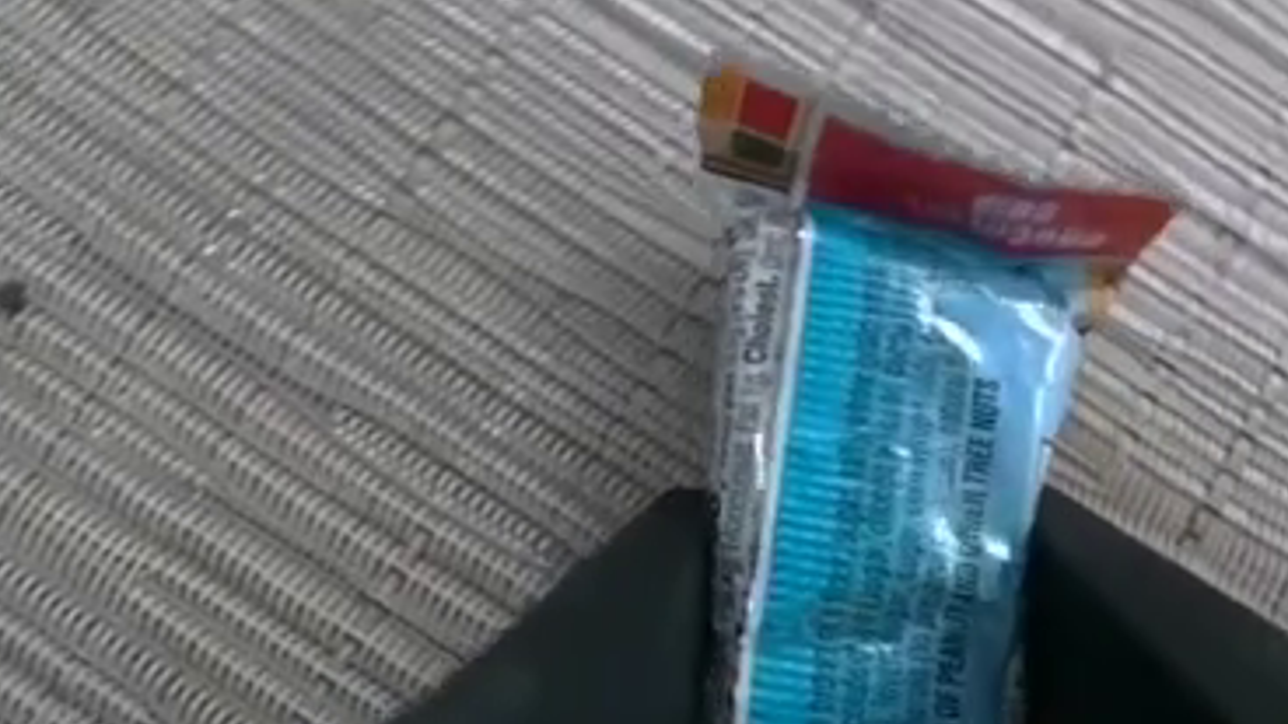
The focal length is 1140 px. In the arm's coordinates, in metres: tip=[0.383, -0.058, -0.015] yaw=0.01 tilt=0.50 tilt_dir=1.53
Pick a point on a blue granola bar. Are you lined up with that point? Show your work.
Blue granola bar: pixel (880, 463)
Going straight down, the gripper lands at: (844, 534)
Error right in the picture ≈ 0.001 m
Error up in the picture ≈ 0.006 m
Picture right, in the arm's axes = (cos(yaw), sin(yaw)) = (cos(0.01), sin(0.01)) = (1.000, 0.010)
Picture up, in the arm's axes = (-sin(yaw), cos(yaw)) = (-0.010, 1.000)
Move = error right * picture right + error up * picture up = 0.001 * (1.000, 0.010) + 0.006 * (-0.010, 1.000) = (0.001, 0.006) m
Target = tip + move = (0.383, -0.058) + (0.001, 0.006) = (0.384, -0.052) m
Length of the move = sqrt(0.001^2 + 0.006^2) = 0.006 m
Lined up (within 0.02 m)? 0.006 < 0.02, so yes
